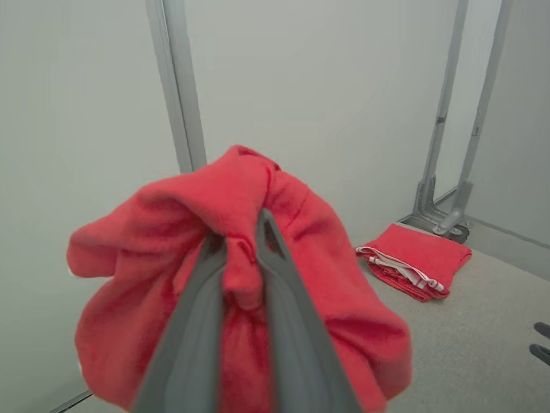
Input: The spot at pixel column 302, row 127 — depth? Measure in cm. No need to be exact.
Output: roughly 78 cm
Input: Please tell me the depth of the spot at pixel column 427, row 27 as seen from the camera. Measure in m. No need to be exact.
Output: roughly 0.94 m
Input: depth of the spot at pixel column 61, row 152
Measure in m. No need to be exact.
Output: roughly 0.46 m
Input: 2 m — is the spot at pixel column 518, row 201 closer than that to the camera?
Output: yes
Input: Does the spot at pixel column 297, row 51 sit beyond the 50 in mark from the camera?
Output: no
